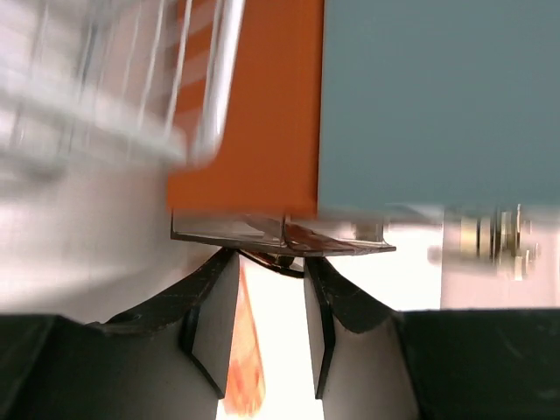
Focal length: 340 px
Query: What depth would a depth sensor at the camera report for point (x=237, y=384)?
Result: 17.0 cm
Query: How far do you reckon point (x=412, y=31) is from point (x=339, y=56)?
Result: 1.9 cm
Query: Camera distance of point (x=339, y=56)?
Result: 9.1 cm
